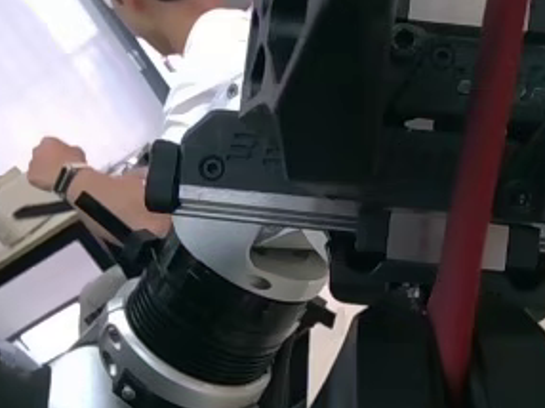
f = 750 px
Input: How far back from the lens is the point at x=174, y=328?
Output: Roughly 25.7cm.
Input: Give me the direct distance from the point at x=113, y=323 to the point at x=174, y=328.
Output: About 2.9cm apart.
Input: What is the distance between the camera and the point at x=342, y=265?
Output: I'd estimate 11.9cm.
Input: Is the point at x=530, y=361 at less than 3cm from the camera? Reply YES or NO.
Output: NO.
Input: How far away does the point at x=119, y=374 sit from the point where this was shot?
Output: Maybe 27.2cm.
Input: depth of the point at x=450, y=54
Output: Maybe 12.2cm.
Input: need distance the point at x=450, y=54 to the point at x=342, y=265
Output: They're about 3.9cm apart.
